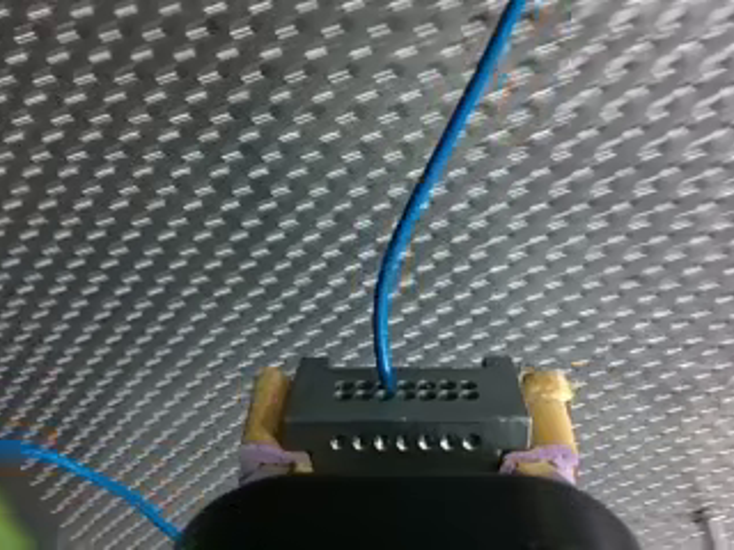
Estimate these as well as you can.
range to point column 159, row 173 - 14 inches
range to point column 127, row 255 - 16 inches
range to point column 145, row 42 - 12 inches
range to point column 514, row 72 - 12 inches
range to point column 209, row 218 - 15 inches
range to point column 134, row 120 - 13 inches
